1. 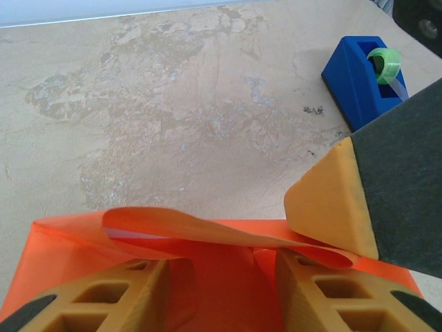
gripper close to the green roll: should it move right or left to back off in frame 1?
left
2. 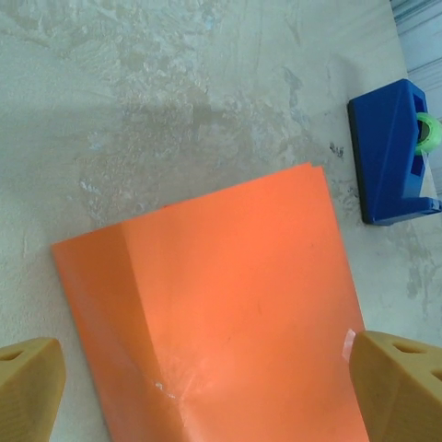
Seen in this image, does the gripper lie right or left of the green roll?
left
